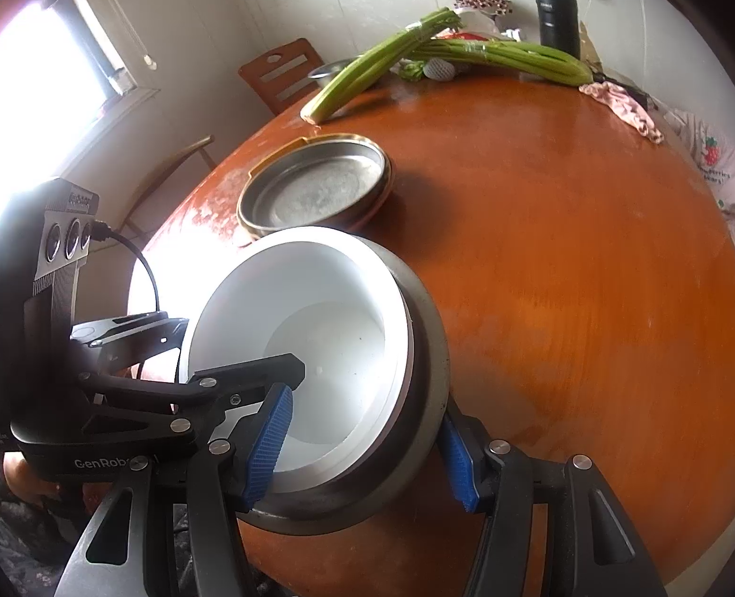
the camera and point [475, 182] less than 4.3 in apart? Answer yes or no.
No.
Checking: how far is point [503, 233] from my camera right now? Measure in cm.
21.3 cm.
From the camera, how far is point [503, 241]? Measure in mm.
209 mm.
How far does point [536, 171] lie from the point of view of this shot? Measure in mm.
244 mm.
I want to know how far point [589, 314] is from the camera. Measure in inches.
6.3 in.
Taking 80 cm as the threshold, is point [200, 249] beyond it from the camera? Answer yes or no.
No.
